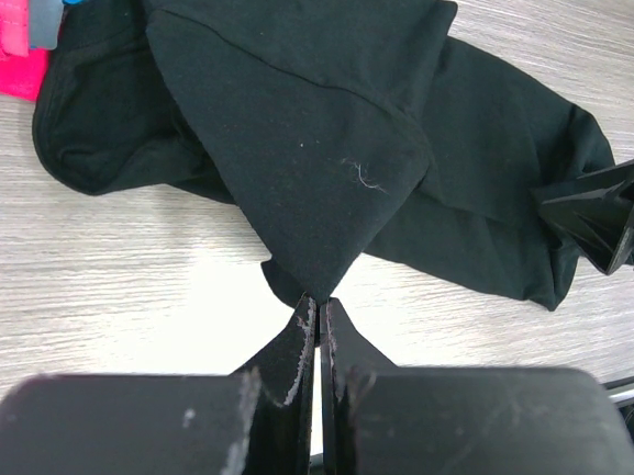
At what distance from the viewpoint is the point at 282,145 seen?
29.0 centimetres

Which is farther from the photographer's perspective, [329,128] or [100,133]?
[329,128]

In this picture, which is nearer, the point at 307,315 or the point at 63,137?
the point at 307,315

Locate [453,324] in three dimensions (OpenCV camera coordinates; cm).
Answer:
(13.1, 8.3, 40.7)

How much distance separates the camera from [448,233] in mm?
389

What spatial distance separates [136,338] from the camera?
0.29 metres

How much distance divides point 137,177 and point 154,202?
1.00 inches

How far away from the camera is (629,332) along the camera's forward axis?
526 mm

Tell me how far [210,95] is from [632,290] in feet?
1.80

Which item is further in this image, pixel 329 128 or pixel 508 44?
pixel 508 44

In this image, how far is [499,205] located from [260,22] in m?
0.27

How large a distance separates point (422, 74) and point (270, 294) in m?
0.22

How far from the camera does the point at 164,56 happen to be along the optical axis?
268 millimetres

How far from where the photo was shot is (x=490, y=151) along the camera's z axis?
0.40 meters

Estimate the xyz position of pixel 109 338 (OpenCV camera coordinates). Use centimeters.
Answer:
(-13.8, 6.7, 28.8)

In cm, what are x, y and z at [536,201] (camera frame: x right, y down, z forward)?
(20.2, -3.3, 38.8)

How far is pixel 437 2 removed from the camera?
36.8cm

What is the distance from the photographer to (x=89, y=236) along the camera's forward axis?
11.11 inches

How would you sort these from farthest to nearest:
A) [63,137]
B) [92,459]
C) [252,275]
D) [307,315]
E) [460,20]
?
[460,20] > [252,275] > [63,137] > [307,315] > [92,459]

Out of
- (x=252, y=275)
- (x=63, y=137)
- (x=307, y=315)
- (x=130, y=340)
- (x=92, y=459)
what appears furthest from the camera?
(x=252, y=275)

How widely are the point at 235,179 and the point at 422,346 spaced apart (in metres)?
0.24

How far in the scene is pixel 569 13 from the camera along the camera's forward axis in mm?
461

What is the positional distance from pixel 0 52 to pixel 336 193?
188 mm
